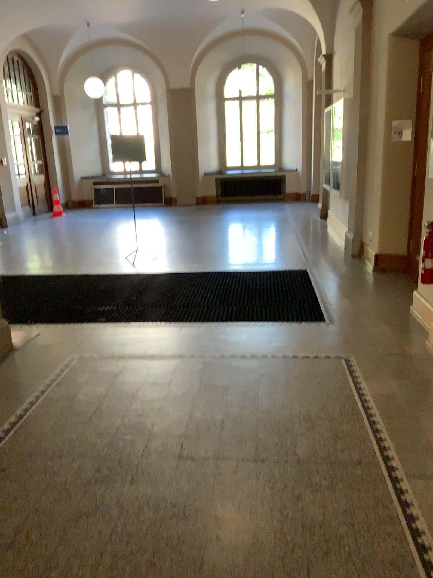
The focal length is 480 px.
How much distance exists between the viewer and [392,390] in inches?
119

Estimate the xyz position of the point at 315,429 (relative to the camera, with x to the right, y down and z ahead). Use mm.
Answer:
(551, 804, 2652)

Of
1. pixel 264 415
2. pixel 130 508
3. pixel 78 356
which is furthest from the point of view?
pixel 78 356

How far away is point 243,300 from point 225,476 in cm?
265

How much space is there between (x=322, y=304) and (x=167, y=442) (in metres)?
2.53

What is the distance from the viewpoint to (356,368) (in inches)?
132

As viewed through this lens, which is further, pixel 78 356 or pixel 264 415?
pixel 78 356

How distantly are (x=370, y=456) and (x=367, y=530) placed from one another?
1.64 ft

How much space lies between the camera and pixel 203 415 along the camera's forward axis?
2.84 m

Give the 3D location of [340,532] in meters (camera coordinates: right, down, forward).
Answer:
(0.50, 1.01, 1.95)

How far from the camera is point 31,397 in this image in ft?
10.2

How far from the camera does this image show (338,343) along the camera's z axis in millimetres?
3787

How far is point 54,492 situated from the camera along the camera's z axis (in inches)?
88.4

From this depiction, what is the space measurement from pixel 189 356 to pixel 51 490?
1.55 meters

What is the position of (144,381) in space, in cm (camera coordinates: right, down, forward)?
(-48, 67, 328)

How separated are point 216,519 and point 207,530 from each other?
72mm

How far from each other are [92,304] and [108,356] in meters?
1.35

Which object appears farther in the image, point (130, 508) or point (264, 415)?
point (264, 415)

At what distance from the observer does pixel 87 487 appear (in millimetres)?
2268

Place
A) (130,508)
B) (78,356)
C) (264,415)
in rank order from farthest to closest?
1. (78,356)
2. (264,415)
3. (130,508)

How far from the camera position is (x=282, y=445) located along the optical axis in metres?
2.53

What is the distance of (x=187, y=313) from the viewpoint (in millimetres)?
4566
